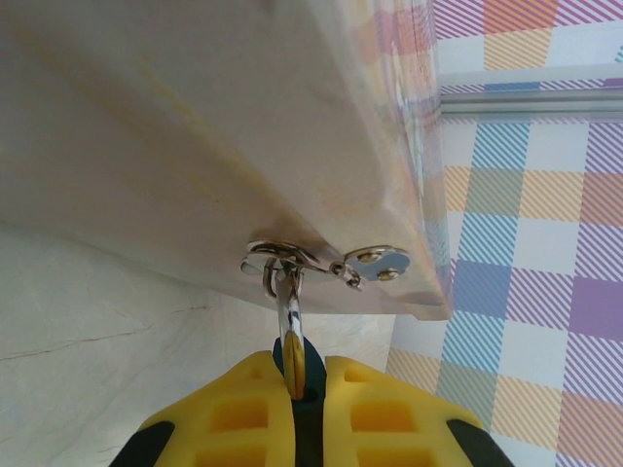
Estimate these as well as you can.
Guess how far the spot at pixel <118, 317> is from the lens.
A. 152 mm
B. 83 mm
A.

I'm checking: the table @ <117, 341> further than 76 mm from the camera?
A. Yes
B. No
A.

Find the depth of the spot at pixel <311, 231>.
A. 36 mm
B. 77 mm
B.

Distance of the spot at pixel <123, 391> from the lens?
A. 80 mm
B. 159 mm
B.

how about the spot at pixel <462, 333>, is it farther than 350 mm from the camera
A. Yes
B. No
A.

